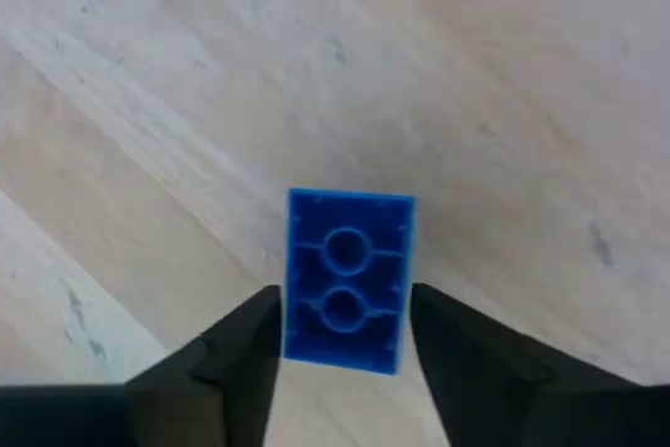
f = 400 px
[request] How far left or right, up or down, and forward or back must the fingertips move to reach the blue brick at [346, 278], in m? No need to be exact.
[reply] right: 0.00 metres, up: 0.01 metres, back: 0.01 metres
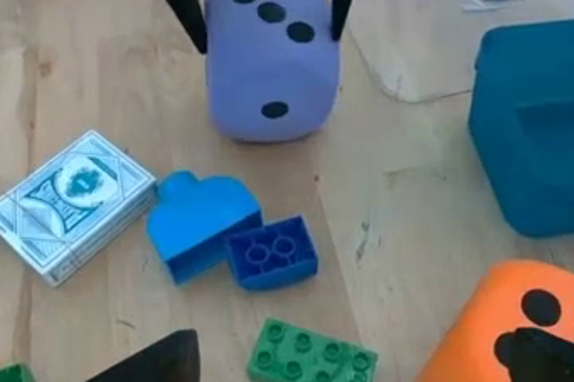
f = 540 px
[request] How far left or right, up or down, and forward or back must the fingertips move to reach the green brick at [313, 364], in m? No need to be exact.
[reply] left: 0.00 metres, down: 0.10 metres, forward: 0.15 metres
